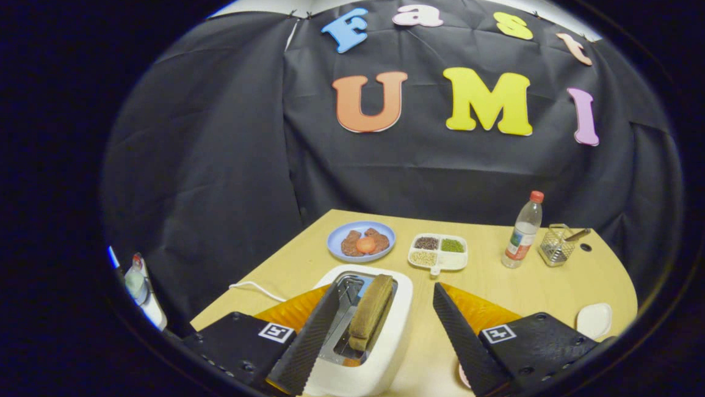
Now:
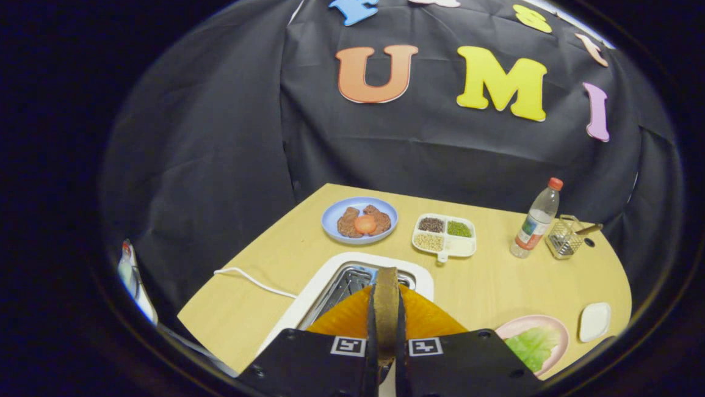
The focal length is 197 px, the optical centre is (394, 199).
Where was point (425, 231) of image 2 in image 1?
[420, 249]
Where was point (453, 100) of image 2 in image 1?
[443, 124]
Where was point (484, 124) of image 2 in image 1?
[473, 144]
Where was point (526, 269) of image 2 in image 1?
[517, 278]
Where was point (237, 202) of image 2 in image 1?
[248, 225]
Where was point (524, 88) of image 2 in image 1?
[509, 104]
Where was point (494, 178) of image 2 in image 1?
[488, 195]
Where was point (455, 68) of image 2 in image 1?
[442, 91]
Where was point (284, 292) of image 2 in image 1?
hidden
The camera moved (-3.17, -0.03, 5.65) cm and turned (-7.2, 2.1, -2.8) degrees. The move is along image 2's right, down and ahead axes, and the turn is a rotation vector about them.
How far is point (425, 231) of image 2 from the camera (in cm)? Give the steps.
Match in image 1: (420, 249)
Lens distortion: too large to triangulate
Depth by eye ≈ 49.0 cm
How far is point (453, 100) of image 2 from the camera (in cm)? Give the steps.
Match in image 1: (443, 124)
Lens distortion: too large to triangulate
Depth by eye ≈ 59.9 cm
